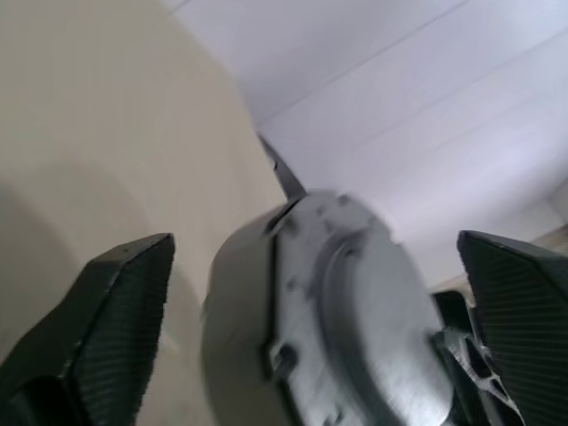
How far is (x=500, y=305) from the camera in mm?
88

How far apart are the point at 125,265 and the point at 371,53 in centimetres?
88.7

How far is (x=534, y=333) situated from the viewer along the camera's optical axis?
7.6 centimetres

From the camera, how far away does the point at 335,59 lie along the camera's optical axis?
33.57 inches

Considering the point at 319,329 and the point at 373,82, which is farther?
the point at 373,82

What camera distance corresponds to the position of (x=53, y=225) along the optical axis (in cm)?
18.6

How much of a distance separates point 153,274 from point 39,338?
0.100 feet

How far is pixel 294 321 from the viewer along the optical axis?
0.303ft

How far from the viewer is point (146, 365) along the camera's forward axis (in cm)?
8.3

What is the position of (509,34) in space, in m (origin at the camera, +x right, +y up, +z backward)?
(0.462, 0.366, -0.853)

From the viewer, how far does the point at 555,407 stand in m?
0.072

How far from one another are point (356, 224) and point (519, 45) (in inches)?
37.82

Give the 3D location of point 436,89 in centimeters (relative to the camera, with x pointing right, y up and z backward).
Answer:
(34.1, 27.6, -94.2)

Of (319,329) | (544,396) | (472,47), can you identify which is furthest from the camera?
(472,47)

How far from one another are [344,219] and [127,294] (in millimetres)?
67

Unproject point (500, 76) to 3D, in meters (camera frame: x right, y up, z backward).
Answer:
(0.484, 0.307, -0.937)

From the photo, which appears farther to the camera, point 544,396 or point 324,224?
point 324,224

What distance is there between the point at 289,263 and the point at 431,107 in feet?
3.227

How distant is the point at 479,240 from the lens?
0.098 m

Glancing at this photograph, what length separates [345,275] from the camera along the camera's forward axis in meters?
0.108

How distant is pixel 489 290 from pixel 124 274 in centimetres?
7.6

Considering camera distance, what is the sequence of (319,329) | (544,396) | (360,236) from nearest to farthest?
(544,396) → (319,329) → (360,236)
